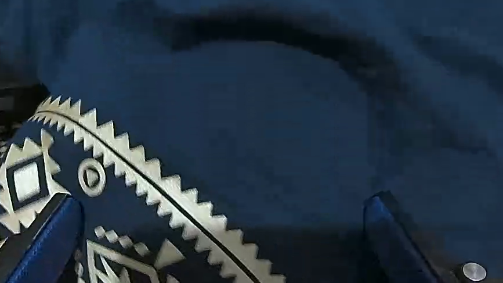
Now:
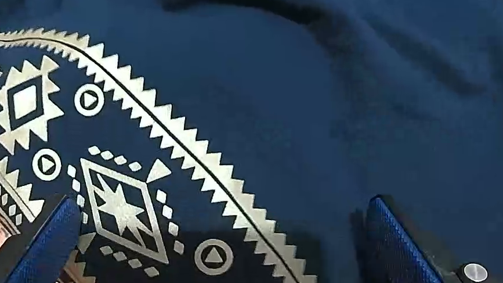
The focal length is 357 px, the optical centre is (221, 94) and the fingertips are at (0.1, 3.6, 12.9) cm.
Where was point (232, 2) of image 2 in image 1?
[243, 29]
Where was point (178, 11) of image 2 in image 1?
[184, 51]
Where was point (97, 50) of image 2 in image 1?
[91, 118]
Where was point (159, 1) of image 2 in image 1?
[162, 41]
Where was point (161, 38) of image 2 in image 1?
[167, 87]
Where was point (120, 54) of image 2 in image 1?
[116, 120]
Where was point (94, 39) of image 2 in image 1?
[87, 104]
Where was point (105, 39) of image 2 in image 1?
[99, 102]
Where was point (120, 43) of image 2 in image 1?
[119, 102]
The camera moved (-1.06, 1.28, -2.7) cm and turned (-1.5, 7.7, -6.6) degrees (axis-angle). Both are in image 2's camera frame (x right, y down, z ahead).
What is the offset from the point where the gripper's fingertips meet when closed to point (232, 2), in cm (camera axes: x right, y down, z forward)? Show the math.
In image 1: (243, 29)
Lens distortion: small
Corrected for the turn = (243, 29) rotated by (1.5, -7.7, 6.6) degrees = (203, 20)
Disparity in x = 203 - 232 = -29 px
Pixels from centre = 203 - 221 = -18 px
Depth = (focal length * move right - pixels from centre * move ahead) / disparity = (357 * (-1.06) - (-18) * (-2.7)) / (-29) = (-378.42 - 48.6) / (-29) = -427.02 / (-29) = 14.7 cm
Right of the camera = (x - centre x) * depth / focal length = (232 - 221) * 14.7 / 357 = 0.5 cm
Down from the camera = (y - centre y) * depth / focal length = (2 - 94) * 14.7 / 357 = -3.8 cm
Offset = (right, down, depth) - fingertips = (0.5, -3.8, 14.7) - (0.1, 3.6, 12.9) = (0.4, -7.4, 1.8) cm
Would closing now pinch that exact spot? no
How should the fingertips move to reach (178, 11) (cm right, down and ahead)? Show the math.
In image 1: (184, 51)
Lens distortion: small
Corrected for the turn = (184, 51) rotated by (1.5, -7.7, 6.6) degrees = (140, 34)
Disparity in x = 140 - 178 = -38 px
Pixels from centre = 140 - 221 = -81 px
Depth = (focal length * move right - pixels from centre * move ahead) / disparity = (357 * (-1.06) - (-81) * (-2.7)) / (-38) = (-378.42 - 218.7) / (-38) = -597.12 / (-38) = 15.7 cm
Right of the camera = (x - centre x) * depth / focal length = (178 - 221) * 15.7 / 357 = -1.9 cm
Down from the camera = (y - centre y) * depth / focal length = (11 - 94) * 15.7 / 357 = -3.7 cm
Offset = (right, down, depth) - fingertips = (-1.9, -3.7, 15.7) - (0.1, 3.6, 12.9) = (-2.0, -7.3, 2.8) cm
Would closing now pinch that exact spot? no
